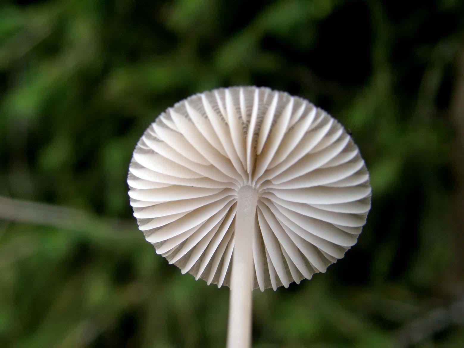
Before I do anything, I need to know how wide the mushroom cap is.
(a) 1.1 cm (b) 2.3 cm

(b) 2.3 cm

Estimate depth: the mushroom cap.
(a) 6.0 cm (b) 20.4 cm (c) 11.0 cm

(a) 6.0 cm

